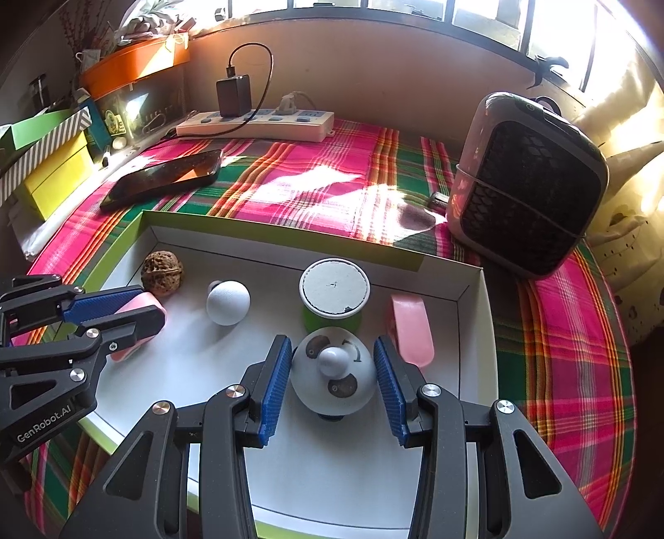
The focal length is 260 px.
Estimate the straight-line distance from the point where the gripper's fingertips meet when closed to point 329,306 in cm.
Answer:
2.7

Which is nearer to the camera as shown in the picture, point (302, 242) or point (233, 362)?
point (233, 362)

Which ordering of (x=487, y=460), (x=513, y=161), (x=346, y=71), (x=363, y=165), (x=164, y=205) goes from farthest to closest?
1. (x=346, y=71)
2. (x=363, y=165)
3. (x=164, y=205)
4. (x=513, y=161)
5. (x=487, y=460)

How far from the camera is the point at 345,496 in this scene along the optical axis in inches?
3.45

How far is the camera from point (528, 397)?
4.56 inches

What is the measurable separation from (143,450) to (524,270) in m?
0.246

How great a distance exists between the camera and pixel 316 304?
116mm

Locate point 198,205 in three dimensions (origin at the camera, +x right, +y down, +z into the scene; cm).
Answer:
(-12.4, -6.9, 21.0)

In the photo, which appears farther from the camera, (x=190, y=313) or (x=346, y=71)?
(x=346, y=71)

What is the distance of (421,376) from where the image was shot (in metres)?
0.086

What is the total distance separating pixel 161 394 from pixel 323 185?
21.6cm

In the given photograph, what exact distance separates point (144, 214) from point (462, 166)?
0.243m

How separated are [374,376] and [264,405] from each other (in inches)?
2.14

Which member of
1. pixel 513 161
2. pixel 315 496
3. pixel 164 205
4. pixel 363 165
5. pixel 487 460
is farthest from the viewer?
pixel 363 165

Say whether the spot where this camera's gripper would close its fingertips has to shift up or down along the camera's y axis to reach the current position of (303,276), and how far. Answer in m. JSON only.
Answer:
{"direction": "up", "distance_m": 0.037}

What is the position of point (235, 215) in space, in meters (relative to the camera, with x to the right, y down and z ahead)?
(-0.079, -0.053, 0.200)

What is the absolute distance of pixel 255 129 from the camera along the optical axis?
0.300 m

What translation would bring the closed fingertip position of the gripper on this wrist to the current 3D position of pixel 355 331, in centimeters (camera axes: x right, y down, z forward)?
(1.3, -0.7, 1.1)

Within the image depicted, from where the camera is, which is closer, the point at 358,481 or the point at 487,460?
the point at 487,460

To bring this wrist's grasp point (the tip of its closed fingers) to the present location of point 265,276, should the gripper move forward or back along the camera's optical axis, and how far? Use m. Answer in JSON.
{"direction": "forward", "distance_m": 0.033}

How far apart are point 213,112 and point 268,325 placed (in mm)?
408

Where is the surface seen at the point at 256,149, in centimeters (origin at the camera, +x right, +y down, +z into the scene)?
(-9.3, -16.4, 28.5)

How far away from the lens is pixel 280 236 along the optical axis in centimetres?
14.7

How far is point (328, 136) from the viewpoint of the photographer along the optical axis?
31.8 cm

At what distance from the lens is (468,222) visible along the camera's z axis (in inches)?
6.63

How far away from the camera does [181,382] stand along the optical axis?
0.116 m
